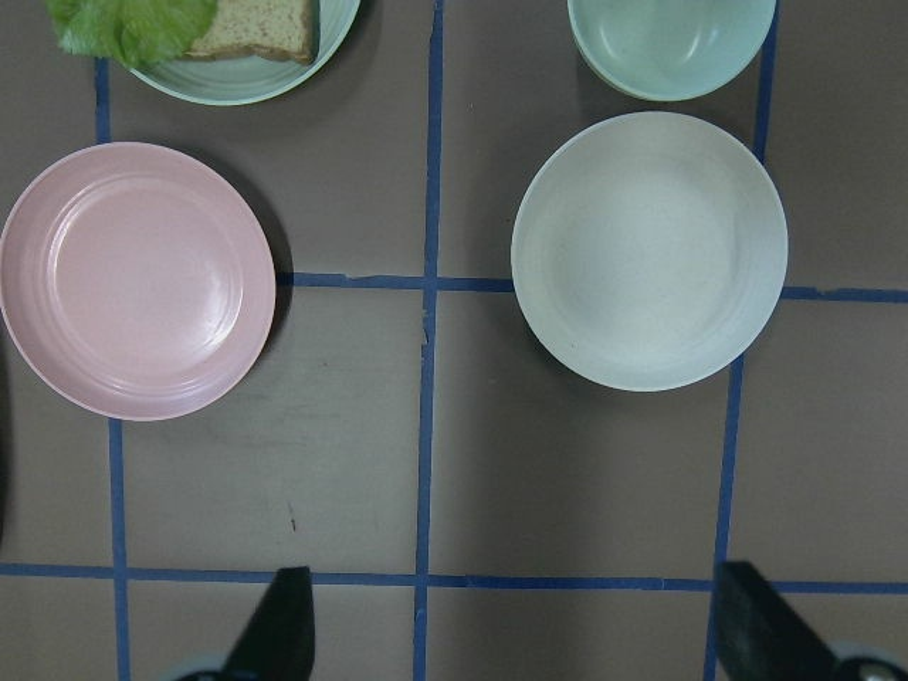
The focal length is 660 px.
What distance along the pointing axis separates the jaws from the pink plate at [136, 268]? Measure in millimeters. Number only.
343
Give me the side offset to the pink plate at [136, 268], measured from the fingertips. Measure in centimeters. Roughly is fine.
26 left
